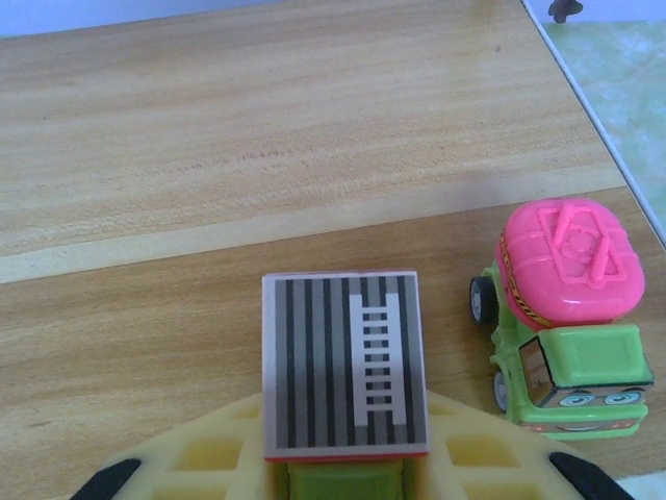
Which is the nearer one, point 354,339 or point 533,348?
point 354,339

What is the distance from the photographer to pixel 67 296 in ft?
0.394

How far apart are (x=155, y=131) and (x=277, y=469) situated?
12.7 centimetres

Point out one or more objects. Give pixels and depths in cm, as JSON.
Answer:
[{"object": "shelf", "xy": [155, 156], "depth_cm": 14.2}, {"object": "magenta-topped truck", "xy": [568, 313], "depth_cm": 8.1}, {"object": "grey-topped truck", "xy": [343, 366], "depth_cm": 6.3}]

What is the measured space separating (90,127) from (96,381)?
9.4 cm

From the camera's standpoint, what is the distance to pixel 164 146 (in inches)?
5.66

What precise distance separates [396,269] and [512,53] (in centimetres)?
10.5

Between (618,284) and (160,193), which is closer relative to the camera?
(618,284)

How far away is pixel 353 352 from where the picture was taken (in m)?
0.063

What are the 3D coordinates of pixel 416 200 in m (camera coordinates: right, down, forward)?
(0.026, -0.016, 0.131)

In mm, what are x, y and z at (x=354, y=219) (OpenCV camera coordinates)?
(6, -10, 128)

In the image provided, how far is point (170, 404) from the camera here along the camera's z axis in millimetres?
106

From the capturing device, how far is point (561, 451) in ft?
0.204

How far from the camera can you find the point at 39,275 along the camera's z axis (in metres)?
0.123

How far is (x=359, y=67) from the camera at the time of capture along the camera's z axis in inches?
6.20

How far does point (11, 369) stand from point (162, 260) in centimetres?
4.9

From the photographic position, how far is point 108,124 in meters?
0.149

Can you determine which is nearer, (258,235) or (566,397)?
(566,397)
